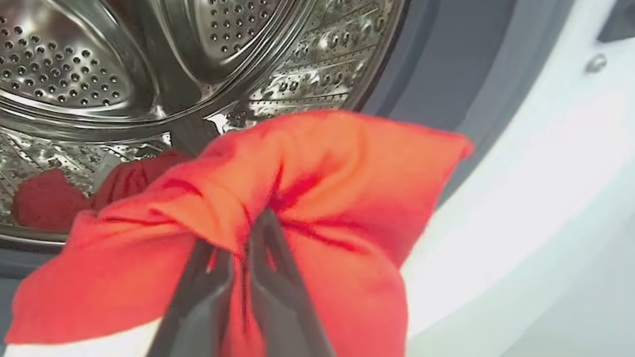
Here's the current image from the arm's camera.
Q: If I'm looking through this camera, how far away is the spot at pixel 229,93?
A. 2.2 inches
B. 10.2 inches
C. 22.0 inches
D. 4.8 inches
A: C.
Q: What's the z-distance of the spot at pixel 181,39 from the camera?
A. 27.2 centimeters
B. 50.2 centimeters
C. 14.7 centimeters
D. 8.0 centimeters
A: B.
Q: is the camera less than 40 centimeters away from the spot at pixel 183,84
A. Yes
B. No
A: B.
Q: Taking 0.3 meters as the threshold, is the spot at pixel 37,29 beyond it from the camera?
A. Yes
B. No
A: A.
